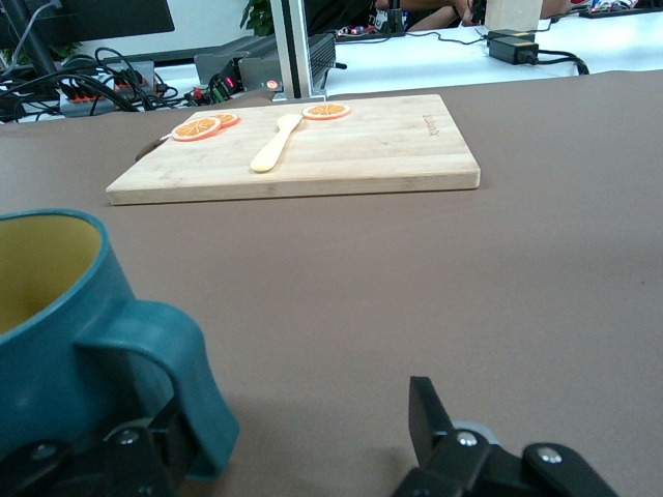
Prompt: vertical gripper-frame offset to the board located at (299, 146)? A rough figure will do.
Response: Moving 15 cm up aligns it.

Prompt: distance from fingertips to the cup located at (61, 331)? A rough figure will do.
Response: About 10 cm.

Prompt: Quick check: fingertips to the board located at (299, 146), along the approach axis, how far? A rough figure will do.
Response: Looks like 25 cm.

